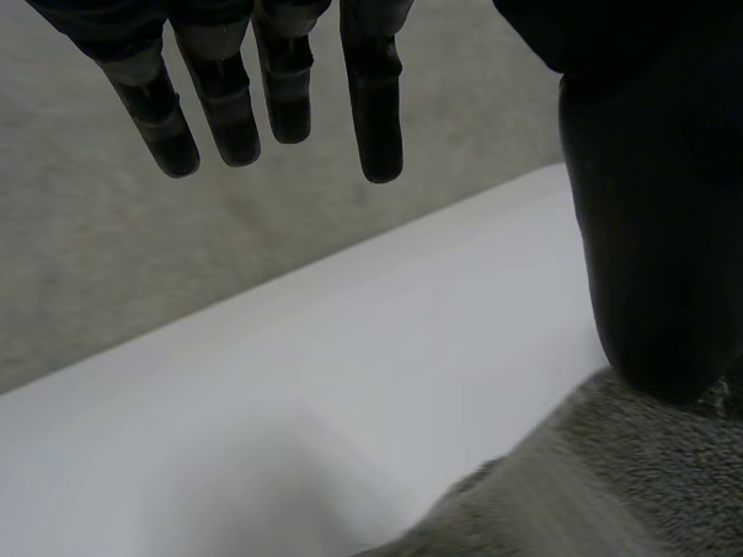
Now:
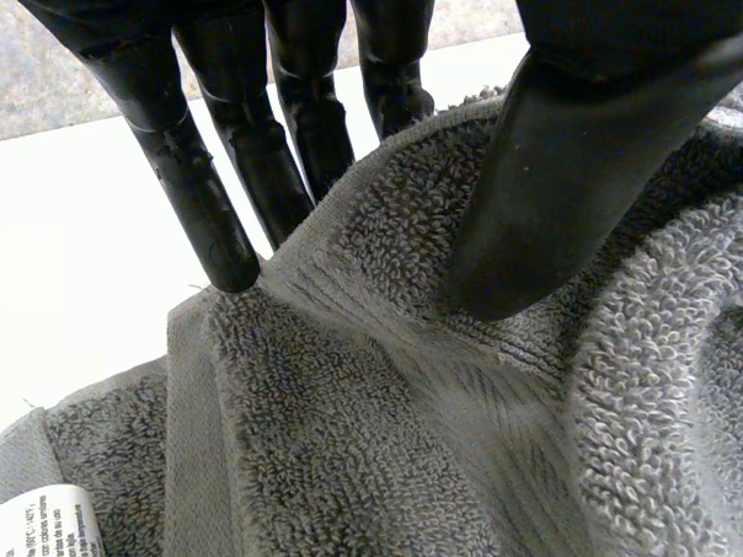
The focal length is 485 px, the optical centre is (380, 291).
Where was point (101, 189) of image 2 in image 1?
[105, 443]
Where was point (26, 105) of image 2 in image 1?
[26, 354]
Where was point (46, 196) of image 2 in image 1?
[48, 459]
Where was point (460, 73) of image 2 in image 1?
[430, 249]
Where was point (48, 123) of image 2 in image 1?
[47, 367]
